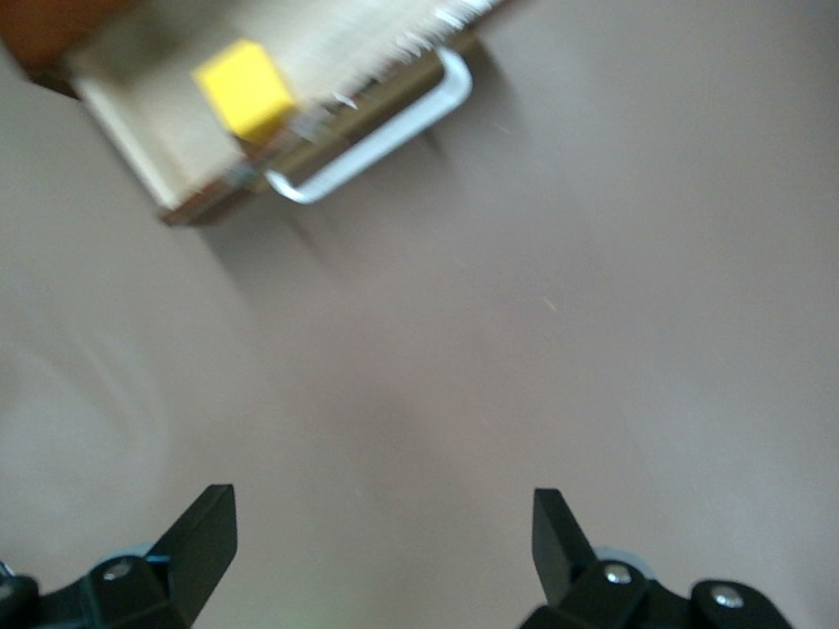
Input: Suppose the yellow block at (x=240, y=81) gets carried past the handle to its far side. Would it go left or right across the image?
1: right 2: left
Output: 1
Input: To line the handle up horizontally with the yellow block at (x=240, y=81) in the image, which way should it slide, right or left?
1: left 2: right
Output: 1
